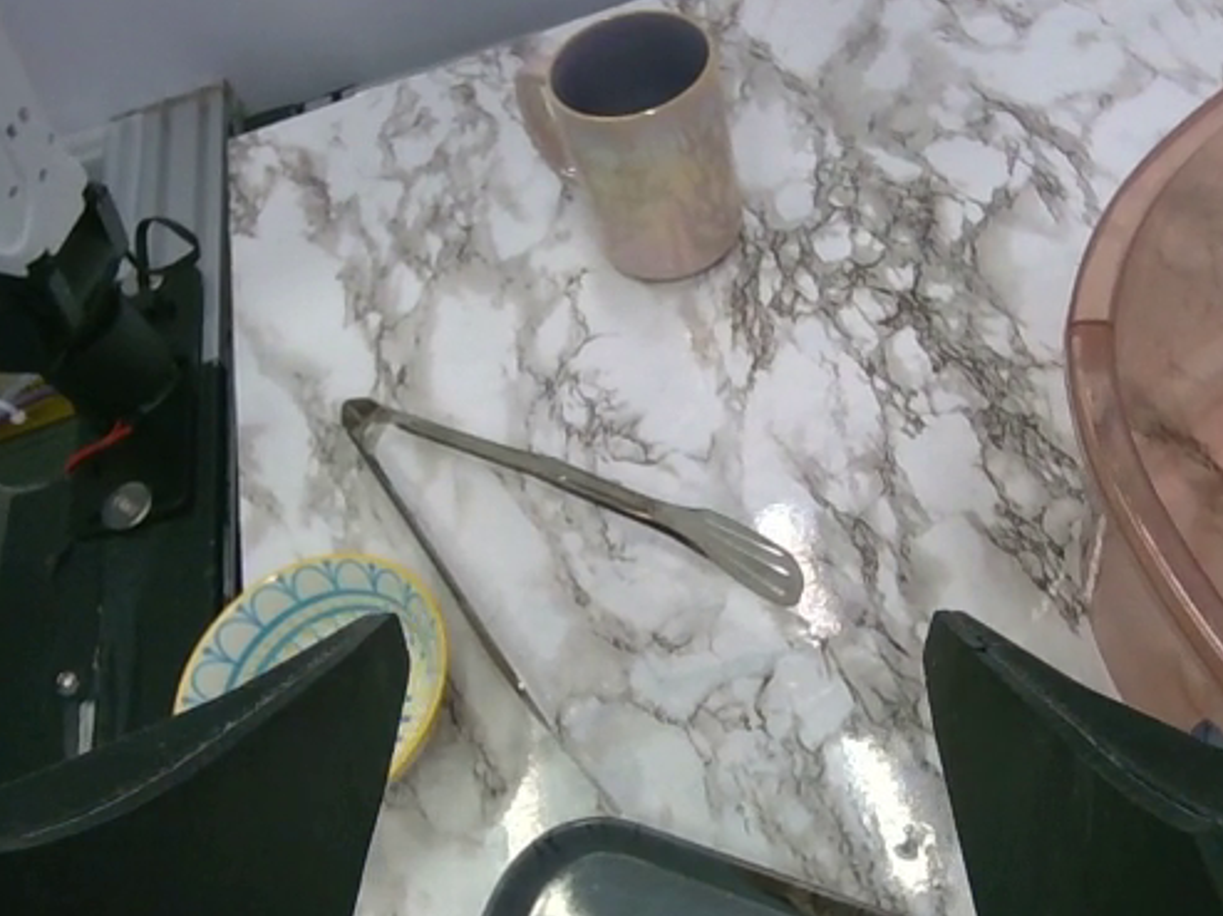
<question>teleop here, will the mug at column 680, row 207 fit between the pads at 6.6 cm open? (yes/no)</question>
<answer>No</answer>
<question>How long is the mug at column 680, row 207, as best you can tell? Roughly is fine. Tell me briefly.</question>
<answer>Estimated 14 cm.</answer>
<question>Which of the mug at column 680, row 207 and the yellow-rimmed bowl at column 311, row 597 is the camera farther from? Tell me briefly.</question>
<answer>It's the mug.</answer>
